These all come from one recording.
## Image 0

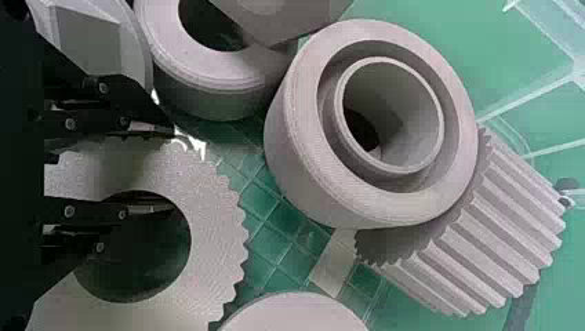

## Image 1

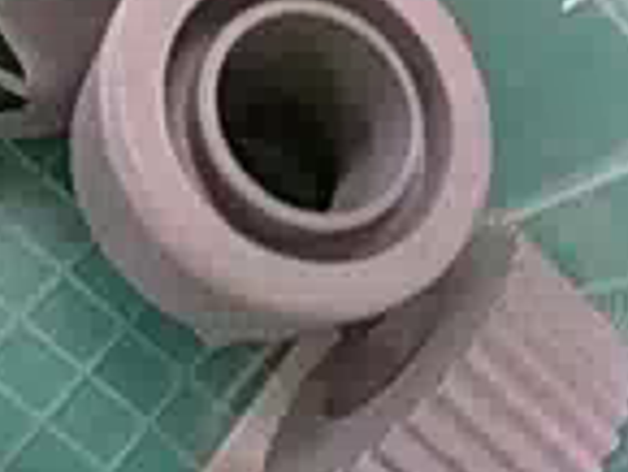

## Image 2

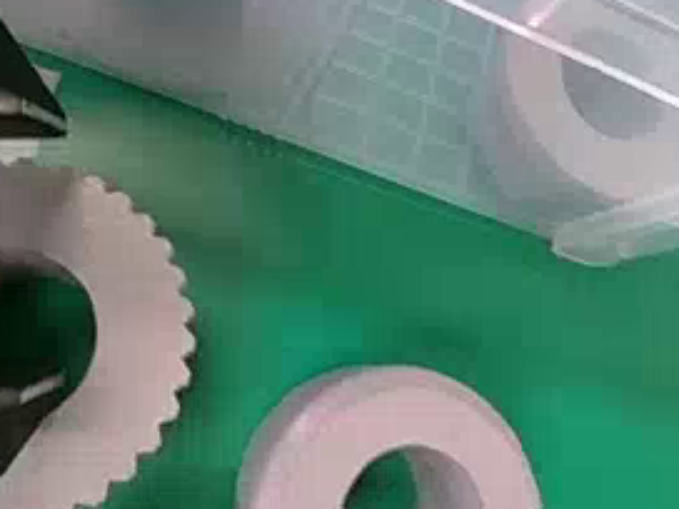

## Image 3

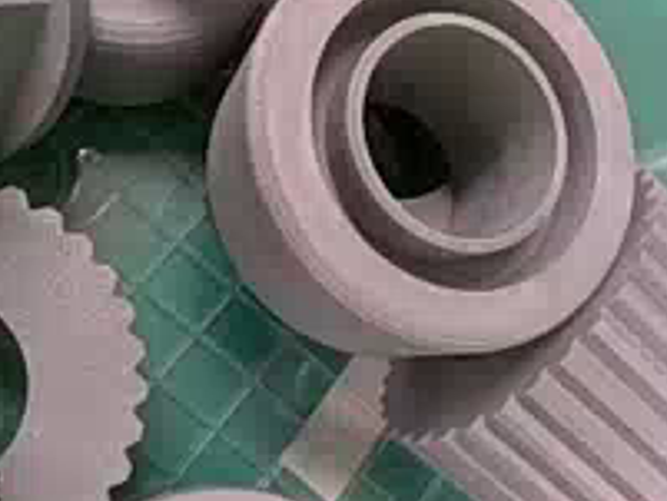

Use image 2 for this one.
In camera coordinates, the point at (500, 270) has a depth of twenty-six centimetres.
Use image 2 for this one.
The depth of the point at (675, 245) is twenty-three centimetres.
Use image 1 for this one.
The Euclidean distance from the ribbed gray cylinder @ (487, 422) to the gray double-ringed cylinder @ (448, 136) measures seven centimetres.
